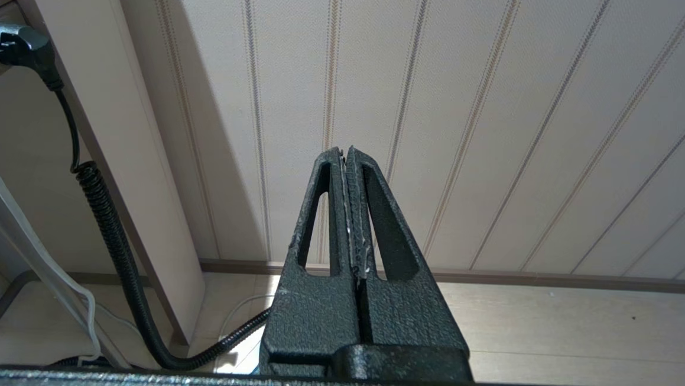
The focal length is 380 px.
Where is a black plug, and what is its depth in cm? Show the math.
Pixel: (20, 46)
Opposite edges: (23, 66), (40, 34)
Size in the image = sqrt((40 - 23)^2 + (66 - 34)^2) = 36 px
Physical size ≈ 3.3 cm
Distance from the camera = focal length * physical size / size in the image = 380 * 3.3 / 36 = 34.8 cm
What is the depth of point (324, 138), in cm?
63.4
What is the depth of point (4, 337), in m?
0.79
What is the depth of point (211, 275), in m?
0.93
